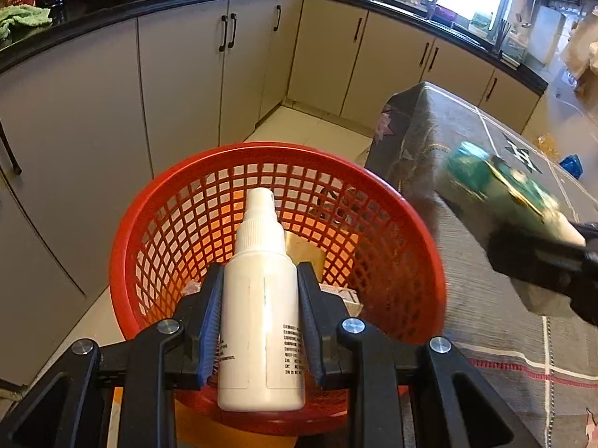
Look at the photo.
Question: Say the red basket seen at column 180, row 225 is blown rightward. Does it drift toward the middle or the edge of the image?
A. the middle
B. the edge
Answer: A.

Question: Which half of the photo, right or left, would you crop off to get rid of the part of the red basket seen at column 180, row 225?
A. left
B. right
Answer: A.

